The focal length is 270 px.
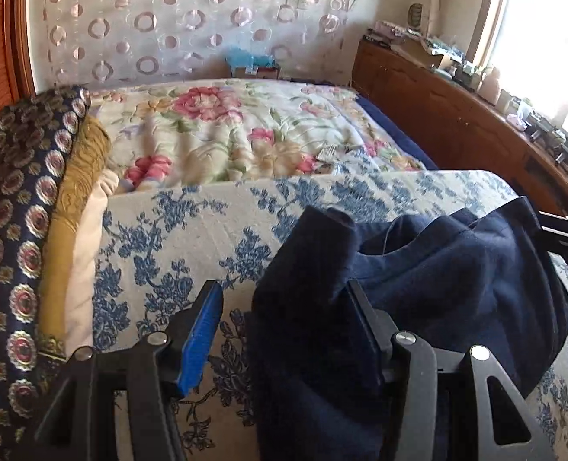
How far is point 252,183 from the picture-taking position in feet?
0.749

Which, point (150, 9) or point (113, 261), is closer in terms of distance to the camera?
point (113, 261)

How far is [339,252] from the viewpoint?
0.374 feet

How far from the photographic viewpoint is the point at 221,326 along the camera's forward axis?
146 millimetres

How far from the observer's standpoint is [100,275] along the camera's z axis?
0.486 ft

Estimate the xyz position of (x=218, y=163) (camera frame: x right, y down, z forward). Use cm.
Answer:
(-16.5, -17.0, 64.5)

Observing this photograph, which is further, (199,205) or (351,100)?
(351,100)

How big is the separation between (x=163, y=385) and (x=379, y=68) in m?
2.053

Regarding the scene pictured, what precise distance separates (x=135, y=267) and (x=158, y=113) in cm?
84.0

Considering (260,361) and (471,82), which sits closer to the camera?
(260,361)

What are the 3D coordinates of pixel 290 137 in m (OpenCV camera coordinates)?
(0.022, -0.293, 0.808)

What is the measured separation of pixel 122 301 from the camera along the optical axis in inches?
5.55

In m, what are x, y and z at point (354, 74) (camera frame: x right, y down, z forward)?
(0.570, -1.244, 1.826)

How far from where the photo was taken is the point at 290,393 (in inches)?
4.26

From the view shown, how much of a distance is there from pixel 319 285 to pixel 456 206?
0.236m

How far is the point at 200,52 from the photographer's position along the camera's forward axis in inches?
55.25

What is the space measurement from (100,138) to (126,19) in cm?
169.9

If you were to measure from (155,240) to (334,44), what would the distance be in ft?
6.668

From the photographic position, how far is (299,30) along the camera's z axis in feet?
4.782

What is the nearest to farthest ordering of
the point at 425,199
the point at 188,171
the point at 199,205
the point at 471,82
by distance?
the point at 199,205, the point at 425,199, the point at 188,171, the point at 471,82

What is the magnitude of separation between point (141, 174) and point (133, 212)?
1.554 feet

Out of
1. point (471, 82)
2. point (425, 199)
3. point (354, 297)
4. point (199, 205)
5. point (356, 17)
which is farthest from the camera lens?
point (356, 17)

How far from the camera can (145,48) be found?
123.1cm
